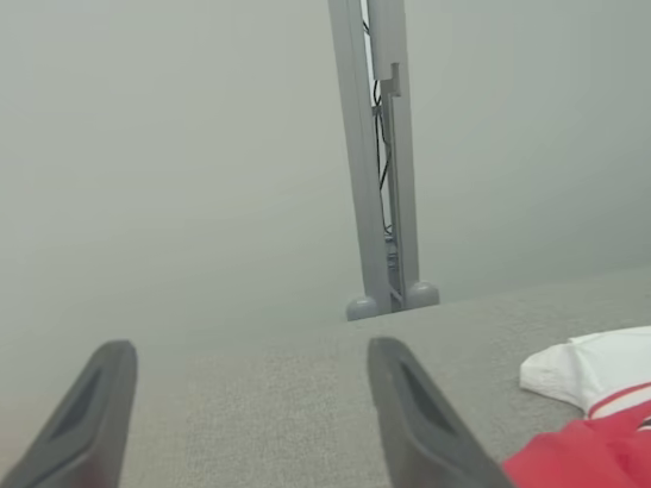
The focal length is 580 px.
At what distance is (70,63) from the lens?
573 millimetres

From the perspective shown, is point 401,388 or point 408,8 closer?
point 401,388

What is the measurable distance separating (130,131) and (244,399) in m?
0.369

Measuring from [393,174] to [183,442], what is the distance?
1.424ft

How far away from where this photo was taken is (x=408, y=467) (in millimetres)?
82

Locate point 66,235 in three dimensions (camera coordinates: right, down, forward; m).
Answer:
(-0.291, -0.012, 0.634)

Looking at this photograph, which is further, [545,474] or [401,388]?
[545,474]

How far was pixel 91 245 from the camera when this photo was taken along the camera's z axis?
642 millimetres

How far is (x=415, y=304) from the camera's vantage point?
2.413ft

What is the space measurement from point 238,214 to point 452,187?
242 mm

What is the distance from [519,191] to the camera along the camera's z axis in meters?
0.696

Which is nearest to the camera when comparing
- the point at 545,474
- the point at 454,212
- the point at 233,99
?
the point at 545,474

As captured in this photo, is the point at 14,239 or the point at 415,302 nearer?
the point at 14,239

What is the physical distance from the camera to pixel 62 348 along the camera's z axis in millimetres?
684

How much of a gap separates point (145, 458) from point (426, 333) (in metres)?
0.195

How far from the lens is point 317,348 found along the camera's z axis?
39.6 cm

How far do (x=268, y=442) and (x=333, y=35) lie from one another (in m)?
0.434

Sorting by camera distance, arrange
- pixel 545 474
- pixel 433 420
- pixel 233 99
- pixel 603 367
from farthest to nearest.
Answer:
pixel 233 99
pixel 603 367
pixel 545 474
pixel 433 420

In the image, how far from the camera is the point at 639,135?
26.91 inches

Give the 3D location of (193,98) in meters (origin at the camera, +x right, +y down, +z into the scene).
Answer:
(-0.135, -0.148, 0.602)

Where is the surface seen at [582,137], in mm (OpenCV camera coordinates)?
(276, -114, 679)

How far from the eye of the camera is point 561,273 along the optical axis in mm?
741

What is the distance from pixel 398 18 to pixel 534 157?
21.5 centimetres
